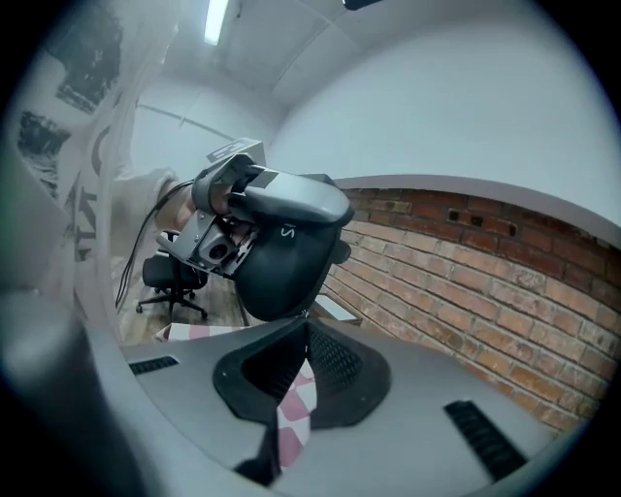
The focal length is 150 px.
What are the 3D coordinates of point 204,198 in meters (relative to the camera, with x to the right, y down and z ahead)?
(-0.090, -0.041, 0.104)

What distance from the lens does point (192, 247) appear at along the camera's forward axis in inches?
4.17

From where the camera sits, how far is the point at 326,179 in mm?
140

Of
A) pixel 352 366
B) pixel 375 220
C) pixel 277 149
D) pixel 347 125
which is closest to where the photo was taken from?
pixel 352 366

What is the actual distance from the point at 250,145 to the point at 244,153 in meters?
0.028

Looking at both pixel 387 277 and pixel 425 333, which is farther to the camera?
pixel 387 277

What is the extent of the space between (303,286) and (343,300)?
575 mm

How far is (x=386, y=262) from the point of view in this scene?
20.26 inches

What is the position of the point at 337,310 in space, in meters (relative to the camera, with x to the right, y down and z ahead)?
(0.085, 0.207, 0.462)

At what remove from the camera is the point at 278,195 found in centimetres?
9.4

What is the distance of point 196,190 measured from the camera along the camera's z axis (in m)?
0.106

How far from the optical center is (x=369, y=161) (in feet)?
1.679

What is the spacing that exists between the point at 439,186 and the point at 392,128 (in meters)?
0.303

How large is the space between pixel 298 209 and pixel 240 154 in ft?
0.289

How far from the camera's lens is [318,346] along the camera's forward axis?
0.293 feet

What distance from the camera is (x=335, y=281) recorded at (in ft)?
2.232

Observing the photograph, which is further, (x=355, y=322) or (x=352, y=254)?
(x=352, y=254)
